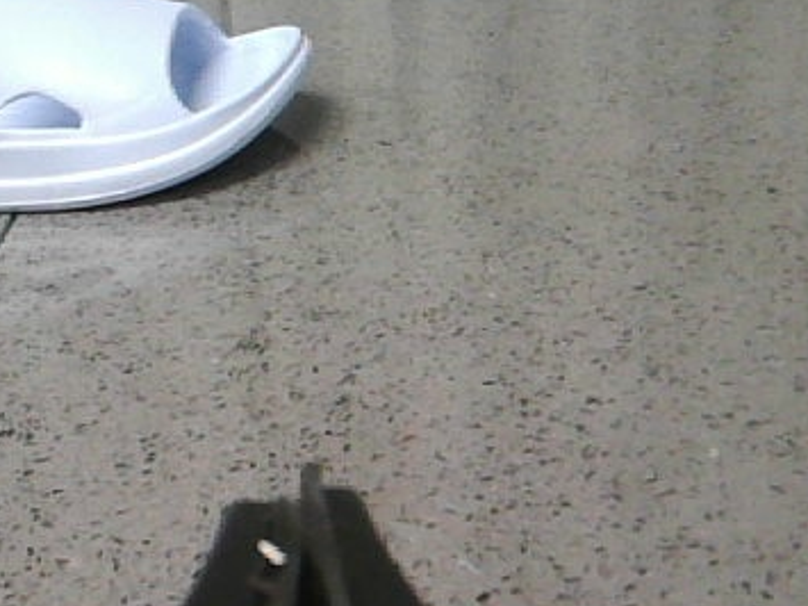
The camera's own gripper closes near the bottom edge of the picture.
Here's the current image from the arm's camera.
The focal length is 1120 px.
Prompt: How far is it, along the gripper's heading, from the fingertips to the slipper at 51,96 in metres? Roughly is fine.
Response: 0.26

Prompt: Left or right: which way must the jaws travel to line up with the slipper at 51,96?
Response: left

